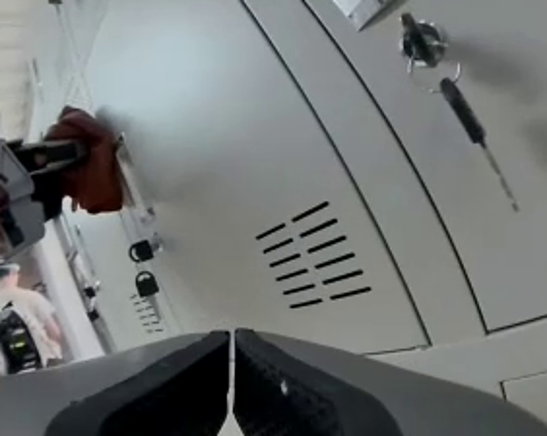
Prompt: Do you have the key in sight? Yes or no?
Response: Yes

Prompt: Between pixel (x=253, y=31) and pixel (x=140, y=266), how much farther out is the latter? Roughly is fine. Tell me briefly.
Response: 0.18 meters.

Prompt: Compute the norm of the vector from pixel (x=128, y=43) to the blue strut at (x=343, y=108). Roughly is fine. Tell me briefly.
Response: I can't tell, because I don't see any blue strut.

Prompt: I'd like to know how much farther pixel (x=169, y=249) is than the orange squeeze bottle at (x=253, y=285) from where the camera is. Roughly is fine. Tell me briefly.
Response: I don't see an orange squeeze bottle.

